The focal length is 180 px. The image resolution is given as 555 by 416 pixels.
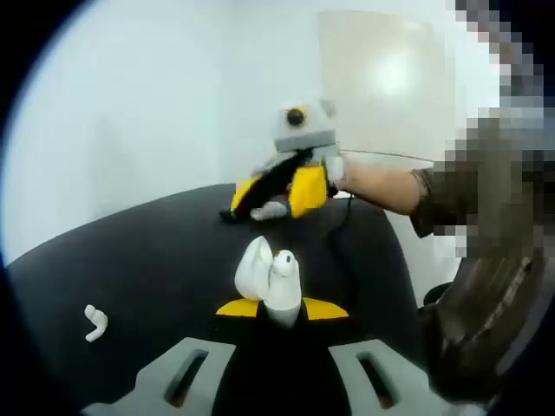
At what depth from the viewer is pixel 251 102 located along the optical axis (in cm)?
72.1

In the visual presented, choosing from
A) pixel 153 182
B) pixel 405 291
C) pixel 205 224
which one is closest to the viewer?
pixel 405 291

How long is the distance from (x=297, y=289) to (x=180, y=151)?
73.3 cm

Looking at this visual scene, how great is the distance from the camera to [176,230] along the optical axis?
277mm

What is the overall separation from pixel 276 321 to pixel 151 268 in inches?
6.47

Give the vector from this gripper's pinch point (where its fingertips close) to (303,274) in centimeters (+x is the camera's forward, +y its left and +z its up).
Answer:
(4.6, -2.3, -0.8)

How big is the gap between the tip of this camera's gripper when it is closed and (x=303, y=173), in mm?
88

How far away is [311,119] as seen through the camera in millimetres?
199

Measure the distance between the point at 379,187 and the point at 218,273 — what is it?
0.907 feet

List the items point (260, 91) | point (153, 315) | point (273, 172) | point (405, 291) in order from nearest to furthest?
point (153, 315) < point (405, 291) < point (273, 172) < point (260, 91)

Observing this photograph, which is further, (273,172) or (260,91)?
(260,91)

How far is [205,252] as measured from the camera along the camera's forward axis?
20.9 centimetres

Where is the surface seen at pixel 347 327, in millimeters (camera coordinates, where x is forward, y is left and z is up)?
(69, -30, -52)

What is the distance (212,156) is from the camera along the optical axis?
2.626 ft

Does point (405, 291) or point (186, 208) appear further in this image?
point (186, 208)

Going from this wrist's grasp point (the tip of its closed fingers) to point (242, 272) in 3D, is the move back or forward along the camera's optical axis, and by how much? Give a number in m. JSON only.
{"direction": "back", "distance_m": 0.024}

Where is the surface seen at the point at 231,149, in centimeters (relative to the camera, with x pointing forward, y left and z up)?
(83.3, 25.3, 31.1)

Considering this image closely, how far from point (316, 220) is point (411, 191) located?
0.616 feet

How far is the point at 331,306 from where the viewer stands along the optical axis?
9.1 cm

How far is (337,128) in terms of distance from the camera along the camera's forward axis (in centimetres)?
64.5

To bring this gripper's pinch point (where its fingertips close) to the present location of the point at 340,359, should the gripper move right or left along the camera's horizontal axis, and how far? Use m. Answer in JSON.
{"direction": "right", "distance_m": 0.023}

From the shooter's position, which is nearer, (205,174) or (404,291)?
(404,291)

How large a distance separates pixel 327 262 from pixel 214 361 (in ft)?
0.54

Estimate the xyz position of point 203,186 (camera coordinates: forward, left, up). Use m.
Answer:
(0.781, 0.365, 0.122)

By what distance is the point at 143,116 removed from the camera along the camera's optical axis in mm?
427

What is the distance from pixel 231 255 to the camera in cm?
20.6

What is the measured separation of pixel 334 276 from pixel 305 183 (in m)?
0.09
